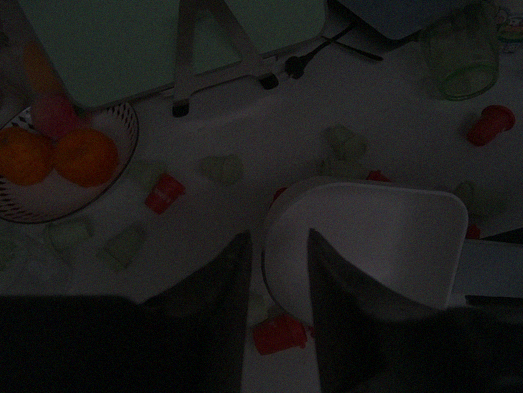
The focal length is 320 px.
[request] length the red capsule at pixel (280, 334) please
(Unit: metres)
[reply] 0.047
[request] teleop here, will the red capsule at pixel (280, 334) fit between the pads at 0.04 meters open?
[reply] yes
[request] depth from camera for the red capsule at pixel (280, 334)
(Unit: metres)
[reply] 0.274
